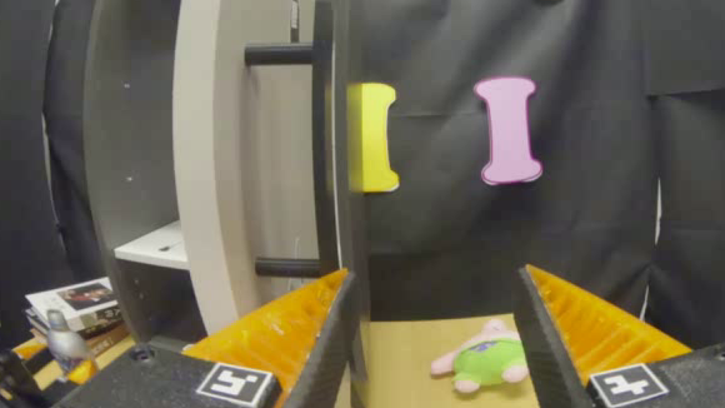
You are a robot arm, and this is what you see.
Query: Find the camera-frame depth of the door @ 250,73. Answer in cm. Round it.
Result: approx. 15 cm
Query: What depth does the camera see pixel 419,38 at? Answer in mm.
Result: approx. 945 mm
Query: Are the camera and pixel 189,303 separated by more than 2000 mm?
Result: no
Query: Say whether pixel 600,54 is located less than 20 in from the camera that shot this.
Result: no
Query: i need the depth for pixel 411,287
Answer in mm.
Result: approx. 1065 mm
